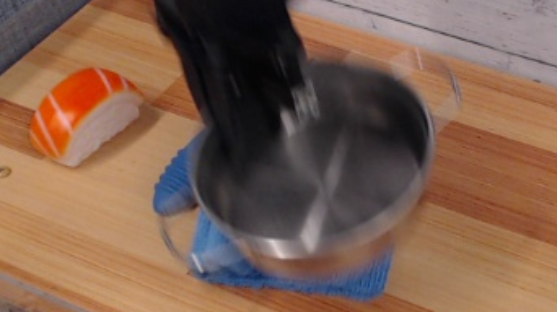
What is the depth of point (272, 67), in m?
0.39
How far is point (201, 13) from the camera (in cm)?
38.2
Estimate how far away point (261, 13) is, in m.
0.38
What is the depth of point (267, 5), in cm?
38.8
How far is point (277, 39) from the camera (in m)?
0.36
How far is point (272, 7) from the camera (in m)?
0.39
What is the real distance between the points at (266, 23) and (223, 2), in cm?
1.9
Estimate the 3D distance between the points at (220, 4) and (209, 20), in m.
0.008
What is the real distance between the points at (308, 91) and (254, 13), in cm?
3.8
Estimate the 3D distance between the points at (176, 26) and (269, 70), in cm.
6.4
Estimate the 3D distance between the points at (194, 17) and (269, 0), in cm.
3.0
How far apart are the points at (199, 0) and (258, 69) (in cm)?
3.4
